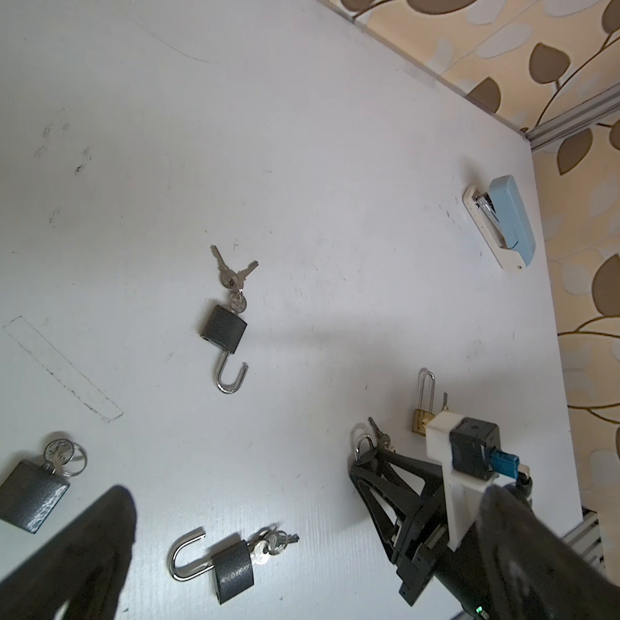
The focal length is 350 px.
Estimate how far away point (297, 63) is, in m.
0.396
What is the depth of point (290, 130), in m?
0.375
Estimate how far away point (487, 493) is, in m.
0.091
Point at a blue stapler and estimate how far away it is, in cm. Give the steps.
Position in the image: (497, 210)
Edges: (488, 188), (517, 270)
Span in pixels = √((517 − 488)² + (270 − 188)²) = 87 px
Physical span ≈ 14.2 cm
Distance from the camera = focal length × physical span / span in pixels = 350 × 14.2 / 87 = 57.1 cm
